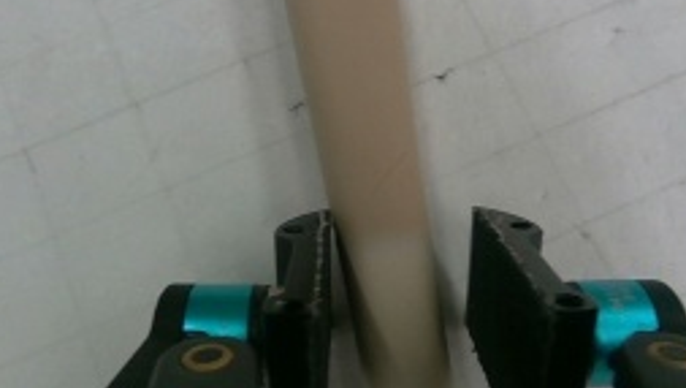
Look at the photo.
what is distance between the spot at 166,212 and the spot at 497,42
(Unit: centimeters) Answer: 7.4 centimeters
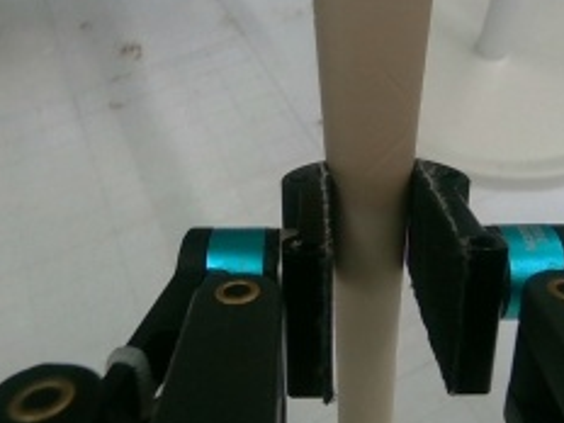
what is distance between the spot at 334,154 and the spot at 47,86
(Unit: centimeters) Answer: 33.8 centimeters
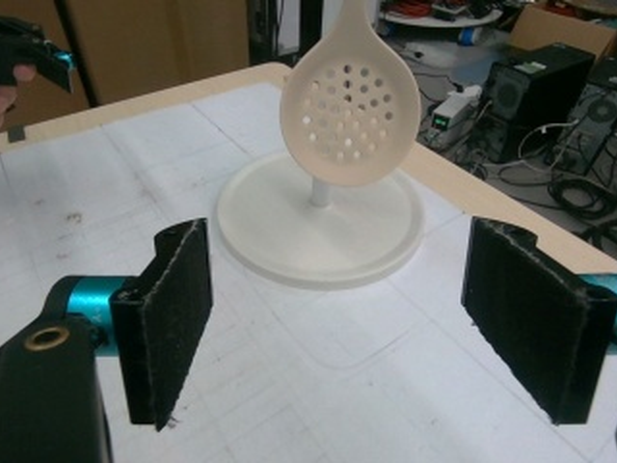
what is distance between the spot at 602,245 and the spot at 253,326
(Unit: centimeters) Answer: 131.2 centimeters
